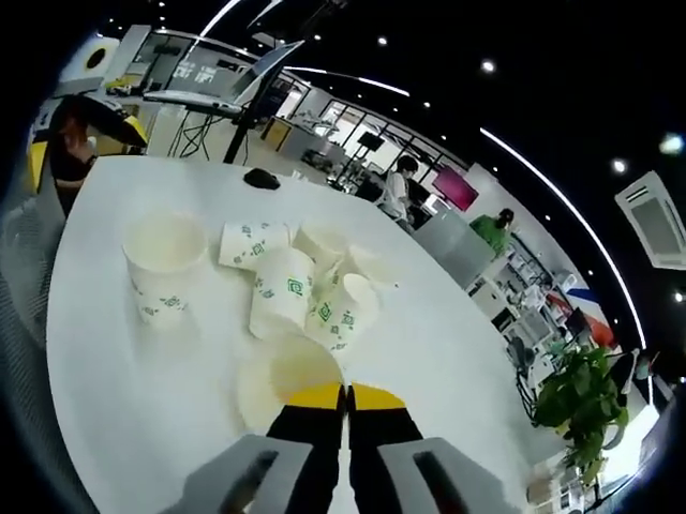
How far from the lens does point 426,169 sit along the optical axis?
4.89 m

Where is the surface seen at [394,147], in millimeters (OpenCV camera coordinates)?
(1288, -3274, 4923)

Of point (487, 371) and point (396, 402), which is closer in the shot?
point (396, 402)

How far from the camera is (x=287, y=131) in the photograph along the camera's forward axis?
4019mm

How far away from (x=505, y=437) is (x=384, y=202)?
2.20 meters

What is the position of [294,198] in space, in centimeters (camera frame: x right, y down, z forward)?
(-13.2, -21.0, 57.1)

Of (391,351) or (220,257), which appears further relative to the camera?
(391,351)

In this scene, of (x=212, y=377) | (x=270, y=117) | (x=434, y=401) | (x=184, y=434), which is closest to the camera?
(x=184, y=434)

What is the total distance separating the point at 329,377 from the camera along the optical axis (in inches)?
4.51

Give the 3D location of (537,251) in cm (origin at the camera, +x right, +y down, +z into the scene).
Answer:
(424.1, -57.2, 358.7)

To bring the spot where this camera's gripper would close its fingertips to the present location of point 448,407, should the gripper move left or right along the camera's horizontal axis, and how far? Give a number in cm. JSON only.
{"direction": "right", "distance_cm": 15.8}

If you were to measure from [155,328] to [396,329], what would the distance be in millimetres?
353

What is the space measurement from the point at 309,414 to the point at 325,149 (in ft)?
18.16

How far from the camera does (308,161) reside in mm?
4787

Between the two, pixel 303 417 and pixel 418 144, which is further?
pixel 418 144

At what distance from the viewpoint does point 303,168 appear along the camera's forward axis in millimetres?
4514

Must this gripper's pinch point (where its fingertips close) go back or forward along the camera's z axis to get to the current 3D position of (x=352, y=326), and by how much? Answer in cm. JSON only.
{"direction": "forward", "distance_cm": 9.6}

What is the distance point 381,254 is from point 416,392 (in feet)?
1.34

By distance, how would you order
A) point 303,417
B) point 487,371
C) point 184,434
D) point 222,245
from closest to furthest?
1. point 303,417
2. point 184,434
3. point 222,245
4. point 487,371

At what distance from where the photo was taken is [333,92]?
4.66 meters

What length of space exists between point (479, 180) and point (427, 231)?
4286 mm

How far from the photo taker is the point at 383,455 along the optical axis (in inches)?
2.02

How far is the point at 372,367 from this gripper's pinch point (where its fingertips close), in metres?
0.17

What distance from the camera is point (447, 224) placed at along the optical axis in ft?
4.06

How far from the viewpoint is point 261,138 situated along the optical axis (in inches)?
178.90

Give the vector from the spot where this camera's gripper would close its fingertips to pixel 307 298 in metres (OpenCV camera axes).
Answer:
(-0.048, -0.034, 0.098)

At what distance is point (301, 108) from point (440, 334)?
648.1cm
